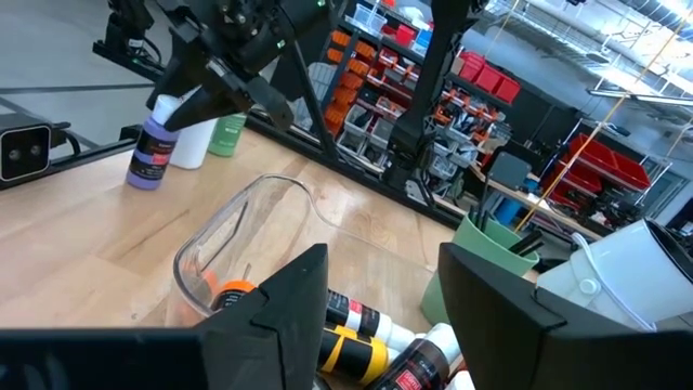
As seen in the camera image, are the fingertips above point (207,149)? Nope.
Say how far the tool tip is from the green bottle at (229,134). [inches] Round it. It's 18in.
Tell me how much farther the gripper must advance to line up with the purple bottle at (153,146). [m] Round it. 0.25m ahead.
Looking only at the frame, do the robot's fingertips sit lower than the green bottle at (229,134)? Yep.
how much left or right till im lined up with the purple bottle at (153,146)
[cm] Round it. I'd say 21cm left.
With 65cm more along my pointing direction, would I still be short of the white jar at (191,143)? nope
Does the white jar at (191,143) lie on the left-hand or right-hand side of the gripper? That's left.
